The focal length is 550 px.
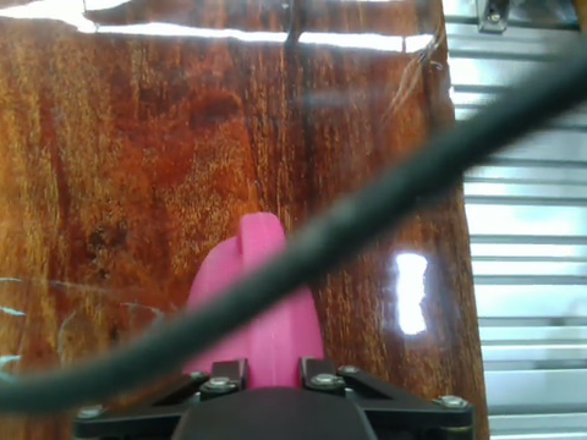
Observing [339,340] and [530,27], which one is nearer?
[339,340]

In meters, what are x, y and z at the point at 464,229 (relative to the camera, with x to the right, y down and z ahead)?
(0.167, 0.009, 0.545)

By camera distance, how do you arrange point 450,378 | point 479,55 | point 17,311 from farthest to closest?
1. point 479,55
2. point 450,378
3. point 17,311

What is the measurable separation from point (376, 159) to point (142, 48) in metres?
0.25

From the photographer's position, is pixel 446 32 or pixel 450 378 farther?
pixel 446 32

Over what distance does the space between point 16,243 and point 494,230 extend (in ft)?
1.47

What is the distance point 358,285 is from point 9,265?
0.31 meters

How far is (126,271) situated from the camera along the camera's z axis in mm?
493

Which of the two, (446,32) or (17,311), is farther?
(446,32)

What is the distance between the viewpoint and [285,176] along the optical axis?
532mm

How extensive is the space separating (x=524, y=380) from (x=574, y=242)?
0.15 meters

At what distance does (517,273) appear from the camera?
545 mm

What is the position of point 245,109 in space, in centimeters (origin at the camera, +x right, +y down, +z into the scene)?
(-4.7, -10.9, 54.0)

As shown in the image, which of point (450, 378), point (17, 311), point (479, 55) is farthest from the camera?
point (479, 55)

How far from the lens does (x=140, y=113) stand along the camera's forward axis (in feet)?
1.72

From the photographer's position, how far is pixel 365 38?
1.884ft

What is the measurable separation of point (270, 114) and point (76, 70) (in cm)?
19.0

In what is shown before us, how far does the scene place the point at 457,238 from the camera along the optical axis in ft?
1.78

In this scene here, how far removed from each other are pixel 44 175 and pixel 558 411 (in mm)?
522

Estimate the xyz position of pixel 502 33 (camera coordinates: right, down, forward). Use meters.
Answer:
(0.224, -0.200, 0.599)

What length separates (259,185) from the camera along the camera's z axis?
0.53 meters

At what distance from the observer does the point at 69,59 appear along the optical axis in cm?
52.7

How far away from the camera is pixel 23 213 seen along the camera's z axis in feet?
1.61
